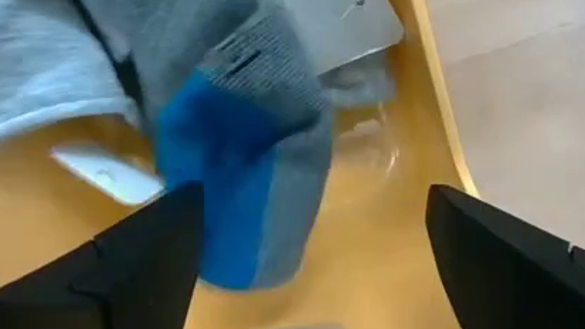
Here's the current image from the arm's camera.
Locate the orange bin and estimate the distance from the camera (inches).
(414,158), 6.8 inches
